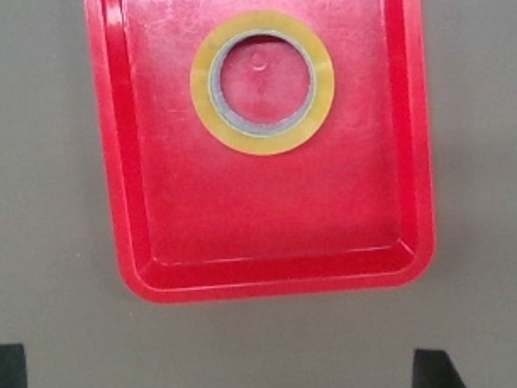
Regardless of apparent size in the photo, which is smaller, the tape near (248, 136) or the red tray near (227, 212)?
tape
in the photo, does the red tray near (227, 212) have to go down or up to get to the tape near (248, 136)?
up
